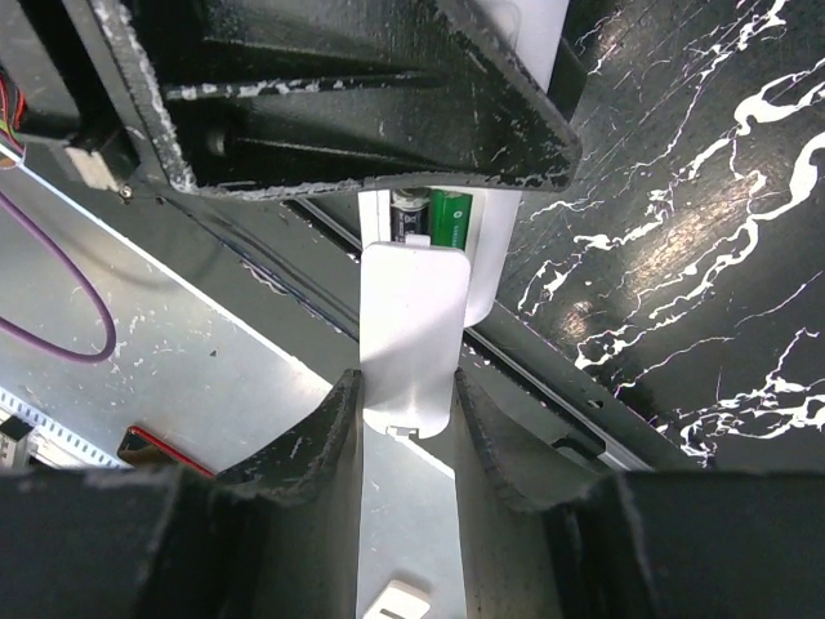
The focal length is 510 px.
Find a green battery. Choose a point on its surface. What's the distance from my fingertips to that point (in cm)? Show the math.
Where the fingertips would meet: pixel (411, 381), depth ≈ 14.9 cm
Green battery: pixel (447, 205), depth ≈ 12.6 cm
Forward = object depth − fingertip depth = 12.6 − 14.9 = -2.3 cm
Right of the fingertips ≈ 0.9 cm
Down from the fingertips ≈ -4.7 cm
Total distance = √(forward² + right² + down²) = √((-2.3)² + 0.9² + (-4.7)²) = 5.3 cm
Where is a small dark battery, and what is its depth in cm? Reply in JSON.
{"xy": [407, 203], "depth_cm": 13.0}
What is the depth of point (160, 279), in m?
0.420
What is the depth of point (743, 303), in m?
0.308
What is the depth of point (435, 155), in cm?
10.6
